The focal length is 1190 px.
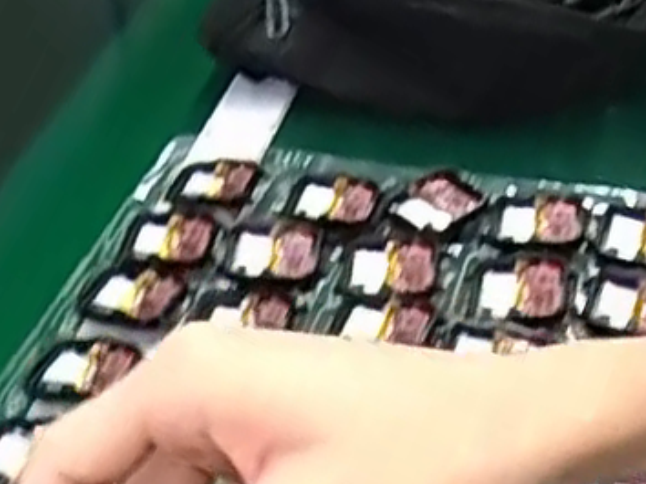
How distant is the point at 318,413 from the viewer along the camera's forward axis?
0.29 meters

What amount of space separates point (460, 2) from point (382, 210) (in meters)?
0.12

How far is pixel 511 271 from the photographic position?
52.3cm

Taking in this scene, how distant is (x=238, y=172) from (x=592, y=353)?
31.6 centimetres

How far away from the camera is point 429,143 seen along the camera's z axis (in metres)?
0.68

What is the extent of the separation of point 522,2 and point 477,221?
0.12 meters

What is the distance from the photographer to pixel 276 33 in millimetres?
662

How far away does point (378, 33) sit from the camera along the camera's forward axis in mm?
632

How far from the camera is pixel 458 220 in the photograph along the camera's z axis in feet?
1.81

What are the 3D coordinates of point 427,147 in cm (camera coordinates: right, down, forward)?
(6.0, -5.3, 67.6)

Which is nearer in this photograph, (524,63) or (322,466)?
(322,466)

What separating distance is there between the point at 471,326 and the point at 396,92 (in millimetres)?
199

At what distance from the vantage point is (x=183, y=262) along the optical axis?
1.773ft

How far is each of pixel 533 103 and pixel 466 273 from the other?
156 mm

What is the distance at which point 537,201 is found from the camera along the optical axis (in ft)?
1.84

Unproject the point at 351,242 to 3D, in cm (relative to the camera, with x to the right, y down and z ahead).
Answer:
(1.3, 0.0, 54.6)

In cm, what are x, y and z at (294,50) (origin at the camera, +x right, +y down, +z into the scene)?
(-1.5, -10.4, 66.6)

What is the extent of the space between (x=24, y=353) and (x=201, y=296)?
82 mm

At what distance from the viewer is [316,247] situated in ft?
1.78
